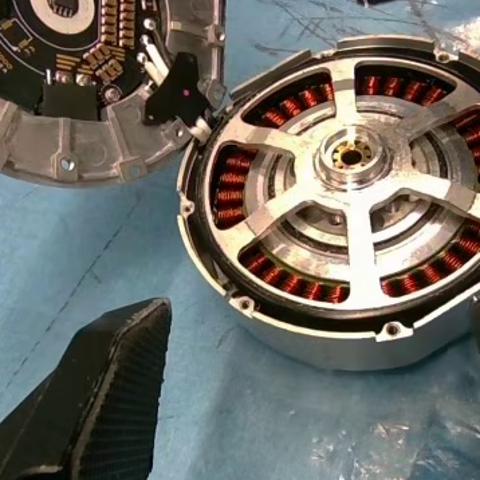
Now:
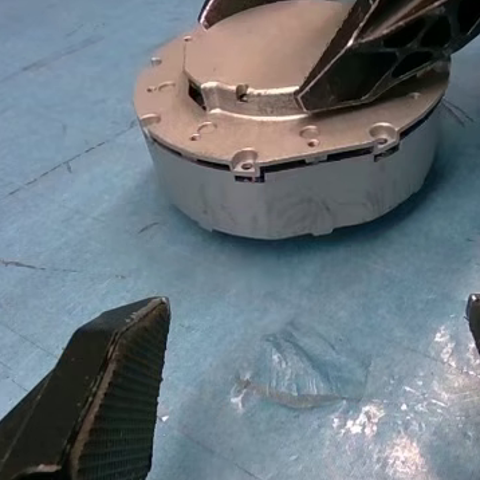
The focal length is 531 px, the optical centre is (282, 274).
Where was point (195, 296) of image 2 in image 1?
[320, 416]
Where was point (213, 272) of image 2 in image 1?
[326, 379]
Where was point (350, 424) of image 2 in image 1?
out of view
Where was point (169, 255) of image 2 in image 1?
[266, 368]
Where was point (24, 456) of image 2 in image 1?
on the gripper
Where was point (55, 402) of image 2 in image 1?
on the gripper
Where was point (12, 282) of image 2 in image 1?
hidden
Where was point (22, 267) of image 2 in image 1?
hidden
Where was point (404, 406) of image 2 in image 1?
out of view
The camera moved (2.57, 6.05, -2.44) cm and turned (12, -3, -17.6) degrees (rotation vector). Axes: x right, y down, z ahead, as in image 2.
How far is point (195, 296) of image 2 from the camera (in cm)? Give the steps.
Match in image 1: (320, 416)
Lens distortion: small
Without the rotation = (320, 416) rotated by (-12, 3, 17.6) degrees = (285, 553)
Disparity in y = 553 − 296 = 257 px
Pixels from centre = 553 − 274 = 279 px
Depth = (focal length × move down − pixels from centre × move ahead) / disparity = (531 × 6.05 − 279 × (-2.44)) / 257 = (3212.55 − (-680.76)) / 257 = 3893.31 / 257 = 15.1 cm
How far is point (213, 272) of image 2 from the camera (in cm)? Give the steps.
Match in image 1: (326, 379)
Lens distortion: small
Without the rotation = (326, 379) rotated by (-12, 3, 17.6) degrees = (304, 514)
Disparity in y = 514 − 272 = 242 px
Pixels from centre = 514 − 274 = 240 px
Depth = (focal length × move down − pixels from centre × move ahead) / disparity = (531 × 6.05 − 240 × (-2.44)) / 242 = (3212.55 − (-585.6)) / 242 = 3798.15 / 242 = 15.7 cm
